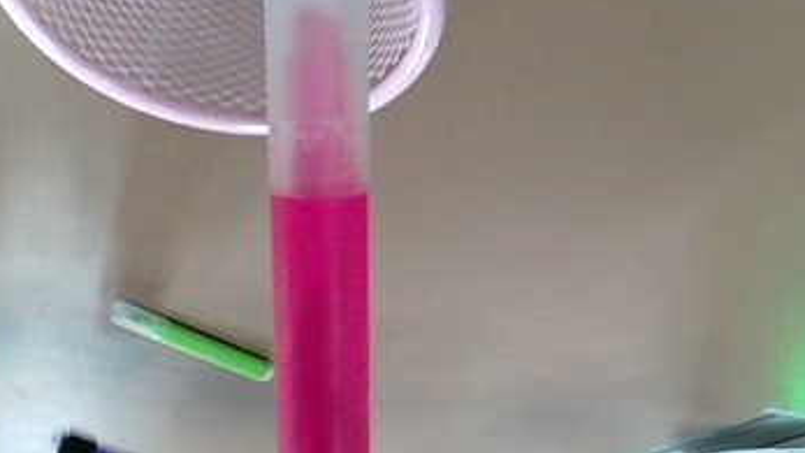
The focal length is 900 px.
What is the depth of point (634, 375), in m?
0.61
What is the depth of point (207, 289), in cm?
52.8
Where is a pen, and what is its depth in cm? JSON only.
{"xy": [323, 349], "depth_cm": 13.4}
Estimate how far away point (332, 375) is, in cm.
13.5
